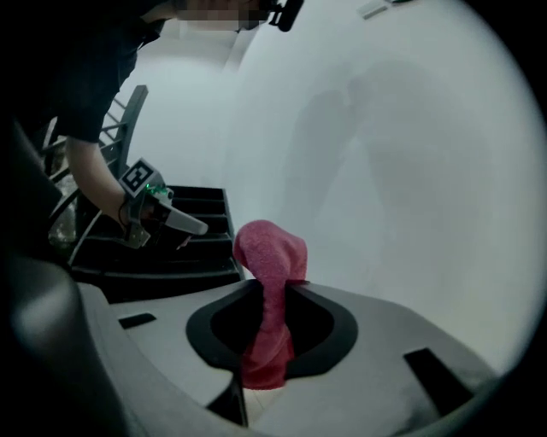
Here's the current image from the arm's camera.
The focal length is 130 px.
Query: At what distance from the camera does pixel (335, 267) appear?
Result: ~25.7 centimetres
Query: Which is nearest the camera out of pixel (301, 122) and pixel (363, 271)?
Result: Pixel (363, 271)
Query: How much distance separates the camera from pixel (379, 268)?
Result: ~17.7 centimetres
